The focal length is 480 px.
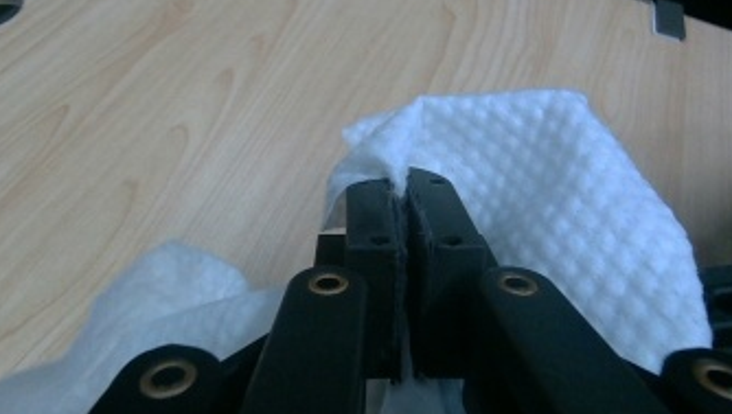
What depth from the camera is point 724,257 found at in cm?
25.4

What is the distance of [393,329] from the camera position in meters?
0.082

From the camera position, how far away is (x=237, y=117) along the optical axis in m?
0.262

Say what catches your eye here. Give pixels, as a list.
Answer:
- white quilted wipe (553, 191)

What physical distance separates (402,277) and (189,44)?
0.255 metres

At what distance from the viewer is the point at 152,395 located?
55 mm

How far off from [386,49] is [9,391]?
0.263m

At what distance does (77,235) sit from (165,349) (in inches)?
7.38

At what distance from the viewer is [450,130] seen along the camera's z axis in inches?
5.45

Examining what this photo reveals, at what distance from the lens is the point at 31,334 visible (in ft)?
0.629

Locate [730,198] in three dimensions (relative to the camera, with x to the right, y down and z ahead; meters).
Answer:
(0.208, -0.005, 0.276)

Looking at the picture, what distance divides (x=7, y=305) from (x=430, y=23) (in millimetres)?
290

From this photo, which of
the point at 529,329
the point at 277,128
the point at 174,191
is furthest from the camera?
the point at 277,128

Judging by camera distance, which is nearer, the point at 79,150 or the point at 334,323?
the point at 334,323

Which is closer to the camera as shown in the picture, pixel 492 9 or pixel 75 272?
pixel 75 272

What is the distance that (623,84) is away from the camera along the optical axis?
0.316m

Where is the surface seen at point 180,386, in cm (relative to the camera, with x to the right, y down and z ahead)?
(-2.2, 2.2, 5.7)

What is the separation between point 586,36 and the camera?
338 mm
